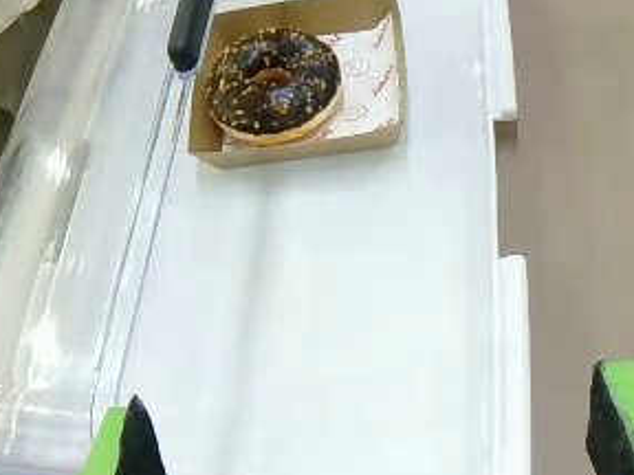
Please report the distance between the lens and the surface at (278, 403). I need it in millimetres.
439
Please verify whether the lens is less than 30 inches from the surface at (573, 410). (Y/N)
Y
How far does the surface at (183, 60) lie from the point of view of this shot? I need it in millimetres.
319
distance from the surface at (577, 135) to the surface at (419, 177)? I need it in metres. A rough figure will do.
0.11
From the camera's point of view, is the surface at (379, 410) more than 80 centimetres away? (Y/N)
N
